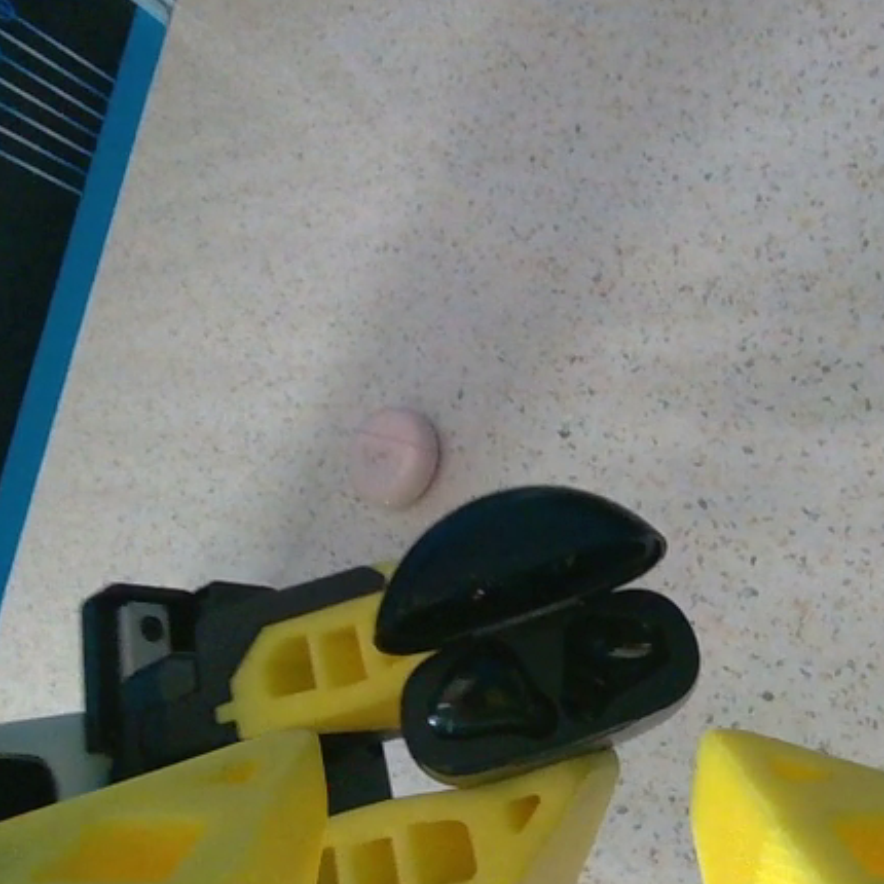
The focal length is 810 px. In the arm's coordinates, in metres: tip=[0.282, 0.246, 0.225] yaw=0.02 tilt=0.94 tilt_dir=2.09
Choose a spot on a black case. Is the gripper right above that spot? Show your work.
Black case: at (554, 669)
Going straight down, the gripper lands at: (863, 751)
Error right in the picture ≈ -0.011 m
Error up in the picture ≈ 0.014 m
Picture right, in the arm's axes = (cos(yaw), sin(yaw)) = (cos(0.02), sin(0.02)) = (1.000, 0.020)
Picture up, in the arm's axes = (-sin(yaw), cos(yaw)) = (-0.020, 1.000)
Move = error right · picture right + error up · picture up = -0.011 · (1.000, 0.020) + 0.014 · (-0.020, 1.000) = (-0.011, 0.014) m
Goal = tip + move = (0.282, 0.246) + (-0.011, 0.014) = (0.271, 0.260) m
Distance to move = √((-0.011)² + 0.014²) = 0.018 m
Lined up (within 0.02 m)? 0.018 < 0.02, so yes
